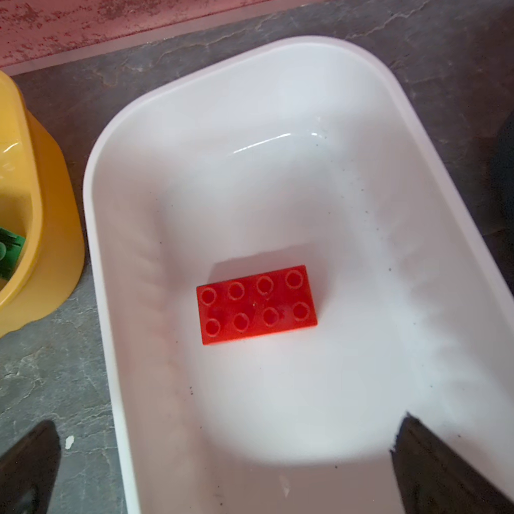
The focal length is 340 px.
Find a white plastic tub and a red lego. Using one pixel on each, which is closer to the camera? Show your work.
White plastic tub: pixel (270, 164), depth ~ 22.9 cm
Red lego: pixel (256, 304), depth ~ 18.9 cm
Comparison: 18.9 < 22.9
Answer: red lego
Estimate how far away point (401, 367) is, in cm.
18.7
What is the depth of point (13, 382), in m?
0.231
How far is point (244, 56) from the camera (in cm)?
18.3
